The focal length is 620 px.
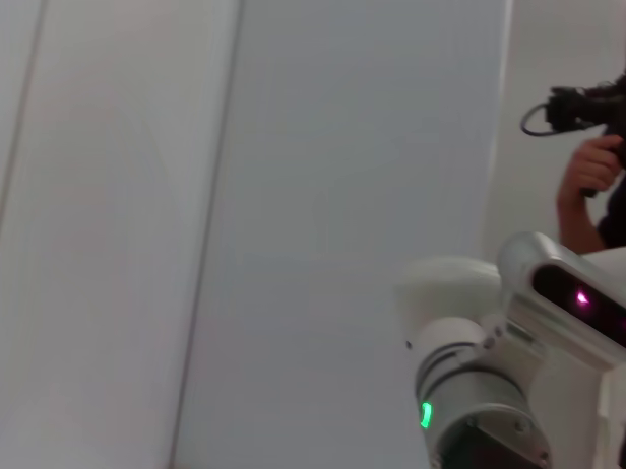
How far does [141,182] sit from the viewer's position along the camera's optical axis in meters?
0.740

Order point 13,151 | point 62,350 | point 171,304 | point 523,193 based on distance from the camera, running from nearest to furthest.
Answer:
point 13,151
point 62,350
point 171,304
point 523,193

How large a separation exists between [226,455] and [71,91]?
52.5cm

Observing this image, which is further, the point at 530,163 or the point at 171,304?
the point at 530,163

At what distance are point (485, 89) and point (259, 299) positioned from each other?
0.426 m

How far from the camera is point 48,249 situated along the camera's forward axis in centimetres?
59.6

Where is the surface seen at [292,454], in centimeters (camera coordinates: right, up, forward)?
(-2.8, -29.7, 83.8)

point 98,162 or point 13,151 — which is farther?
point 98,162

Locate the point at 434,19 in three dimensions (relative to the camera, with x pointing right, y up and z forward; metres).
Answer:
(0.169, 0.300, 0.876)

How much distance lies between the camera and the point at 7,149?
534 millimetres

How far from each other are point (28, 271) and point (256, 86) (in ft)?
1.555

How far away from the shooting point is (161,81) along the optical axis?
76.2 centimetres

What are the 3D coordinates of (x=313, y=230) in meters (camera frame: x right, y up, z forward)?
(0.001, 0.005, 0.876)

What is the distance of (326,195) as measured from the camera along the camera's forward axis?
87.8cm

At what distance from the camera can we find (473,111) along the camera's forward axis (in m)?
0.850

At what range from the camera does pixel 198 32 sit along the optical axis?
841 millimetres

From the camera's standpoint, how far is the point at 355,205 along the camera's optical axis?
866 millimetres

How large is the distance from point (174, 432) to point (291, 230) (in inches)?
13.02

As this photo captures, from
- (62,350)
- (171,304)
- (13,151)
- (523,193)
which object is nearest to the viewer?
(13,151)

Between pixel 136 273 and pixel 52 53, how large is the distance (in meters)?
0.277

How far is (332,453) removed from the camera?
0.826 m

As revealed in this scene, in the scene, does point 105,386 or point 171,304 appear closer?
point 105,386

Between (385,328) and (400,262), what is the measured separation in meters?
0.091
